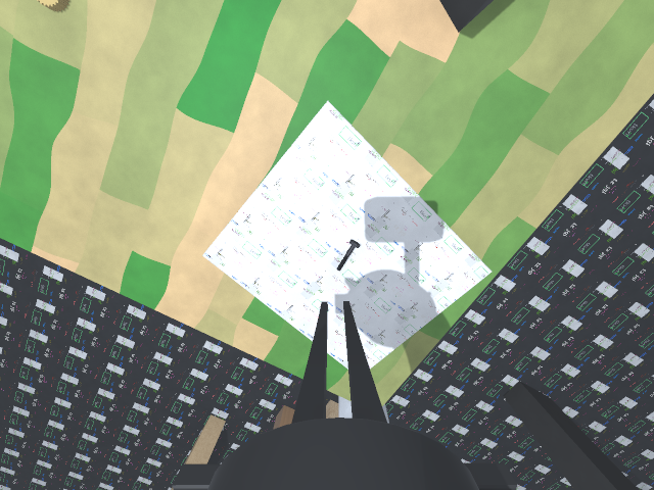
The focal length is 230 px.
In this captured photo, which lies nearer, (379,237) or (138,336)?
(379,237)

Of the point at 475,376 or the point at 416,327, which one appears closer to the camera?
the point at 416,327

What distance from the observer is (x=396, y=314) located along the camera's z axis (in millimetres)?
279

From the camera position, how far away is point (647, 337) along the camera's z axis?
127.5 centimetres

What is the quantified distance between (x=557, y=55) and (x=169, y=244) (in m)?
0.497

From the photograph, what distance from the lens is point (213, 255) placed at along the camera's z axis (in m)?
0.264

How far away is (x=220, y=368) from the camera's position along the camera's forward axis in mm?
1418

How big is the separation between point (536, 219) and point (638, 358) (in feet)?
6.348

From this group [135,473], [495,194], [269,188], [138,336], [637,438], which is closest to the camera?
[269,188]

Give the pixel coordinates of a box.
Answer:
(317,234)

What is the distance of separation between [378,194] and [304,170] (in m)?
0.080

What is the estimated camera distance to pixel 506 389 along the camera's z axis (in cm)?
140.5

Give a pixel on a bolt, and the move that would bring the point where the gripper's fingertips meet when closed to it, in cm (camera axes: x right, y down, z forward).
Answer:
[348,253], offset (1.7, -3.6, 6.8)

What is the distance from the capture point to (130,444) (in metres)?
1.637

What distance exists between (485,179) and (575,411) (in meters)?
2.098

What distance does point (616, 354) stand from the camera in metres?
1.313

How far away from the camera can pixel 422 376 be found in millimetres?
1394

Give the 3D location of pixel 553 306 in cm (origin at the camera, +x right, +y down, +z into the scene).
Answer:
(120.1, 32.8, 123.8)

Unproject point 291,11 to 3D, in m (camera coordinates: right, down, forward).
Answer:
(-0.036, -0.237, 0.237)
